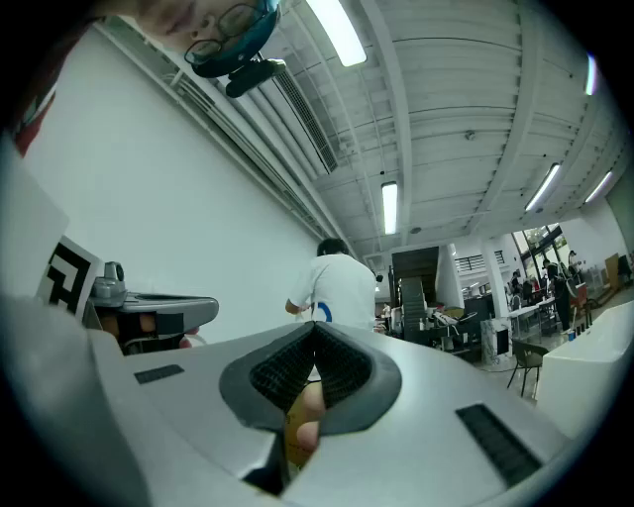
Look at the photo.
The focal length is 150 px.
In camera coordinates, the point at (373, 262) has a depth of 4049 millimeters.
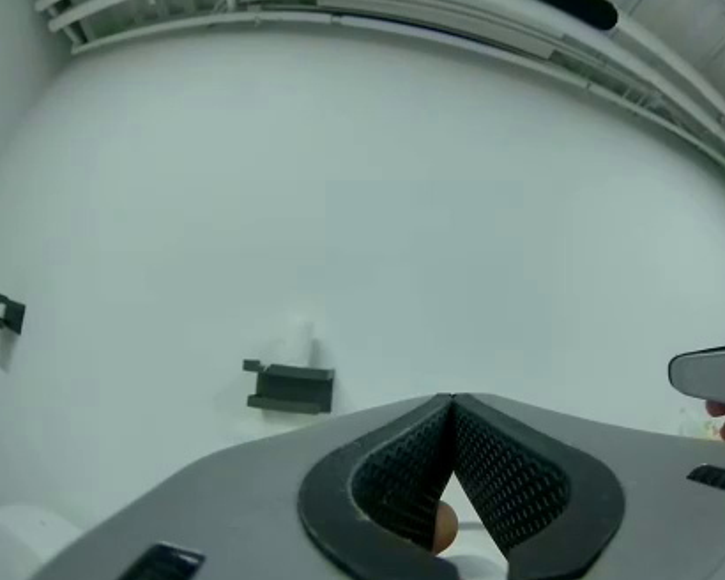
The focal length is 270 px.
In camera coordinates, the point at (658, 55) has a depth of 491 millimeters.
